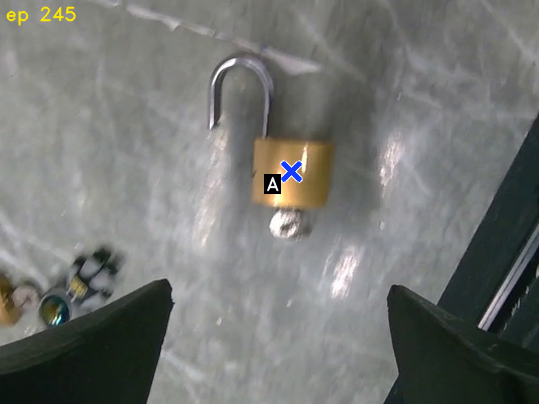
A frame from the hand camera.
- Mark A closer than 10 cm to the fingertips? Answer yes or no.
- yes
